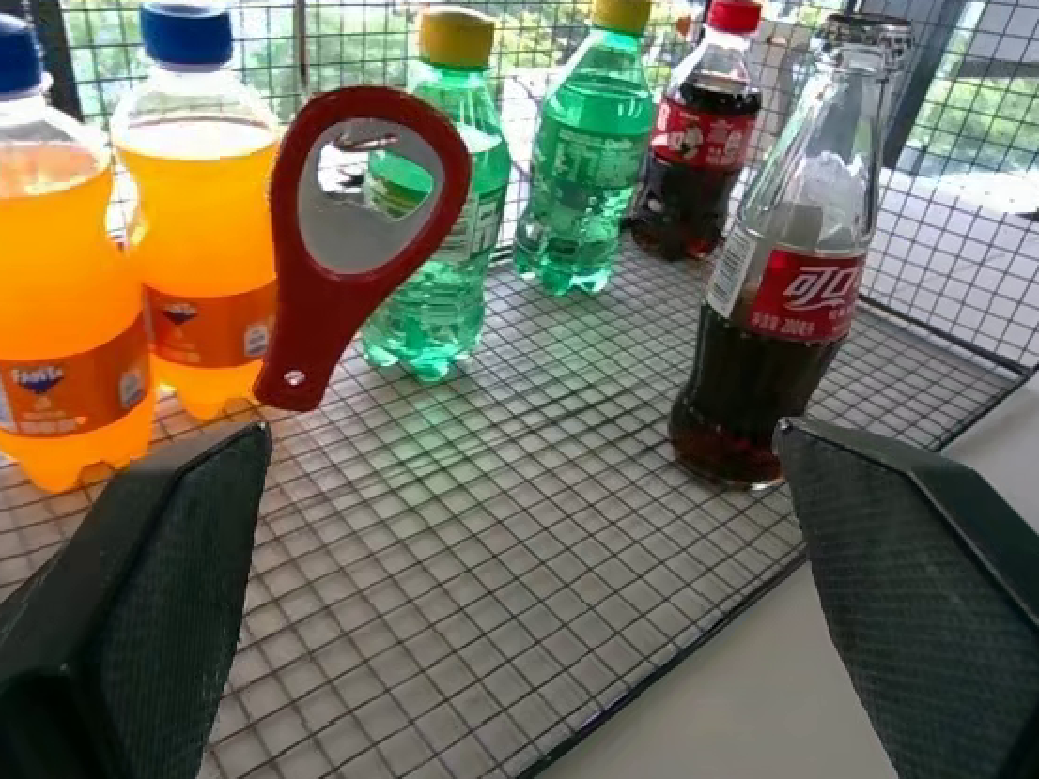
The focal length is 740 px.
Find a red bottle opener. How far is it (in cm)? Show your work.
Pixel: (344, 256)
Edges: (270, 197), (392, 288)
Span in pixels = √((392 − 270)² + (288 − 197)²) = 152 px
True span ≈ 4.2 cm
Depth = focal length × true span / span in pixels = 740 × 4.2 / 152 = 20.4 cm
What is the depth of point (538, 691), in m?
0.228
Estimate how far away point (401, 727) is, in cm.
21.4
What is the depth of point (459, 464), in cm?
31.2
